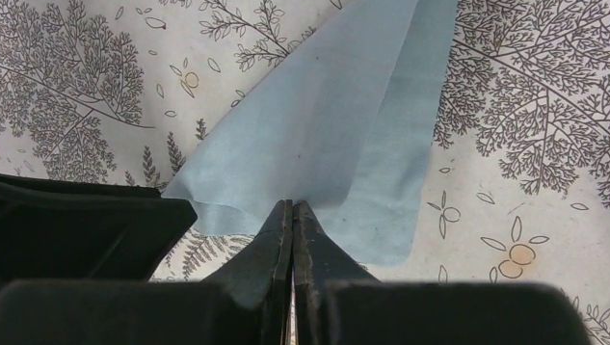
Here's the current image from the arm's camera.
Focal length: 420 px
Operator: The point at x=71, y=109 is it farther from camera than the point at x=145, y=20? Write 1 for yes and 0 for no.
Robot: 1
Operator: Quick one: the point at x=442, y=259 nearer the lens than the point at x=547, y=86? Write 1 for yes and 0 for no.
Robot: 0
Operator: 90 millimeters — is the point at x=349, y=38 closer than that to the camera? Write 1 for yes and 0 for no.
Robot: 0
Operator: quick q: the point at x=505, y=153 under 280 millimeters from the cam? Write 1 for yes and 0 for no.
Robot: 1
